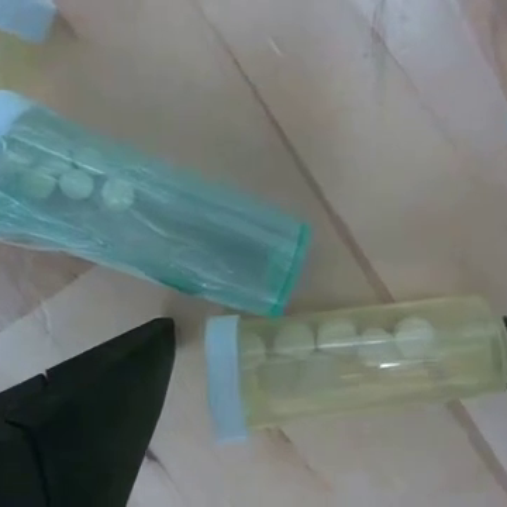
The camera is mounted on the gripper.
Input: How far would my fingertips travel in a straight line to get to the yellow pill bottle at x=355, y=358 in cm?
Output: approx. 0.8 centimeters
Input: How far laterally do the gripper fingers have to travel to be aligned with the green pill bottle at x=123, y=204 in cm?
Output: 4.3 centimeters to the left
